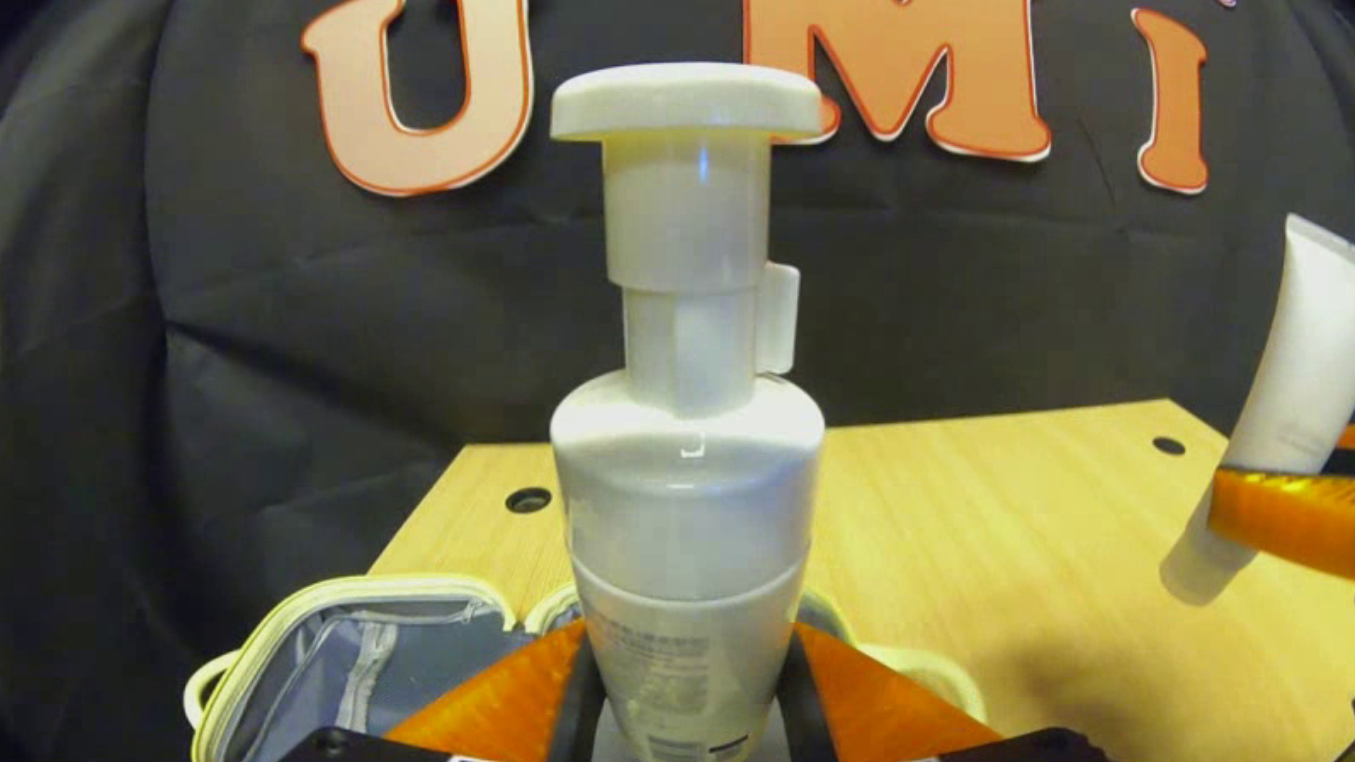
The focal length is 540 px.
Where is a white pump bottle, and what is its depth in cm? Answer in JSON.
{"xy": [689, 431], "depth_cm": 8.4}
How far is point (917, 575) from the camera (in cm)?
46.2
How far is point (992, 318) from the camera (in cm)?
59.8
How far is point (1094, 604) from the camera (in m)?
0.374
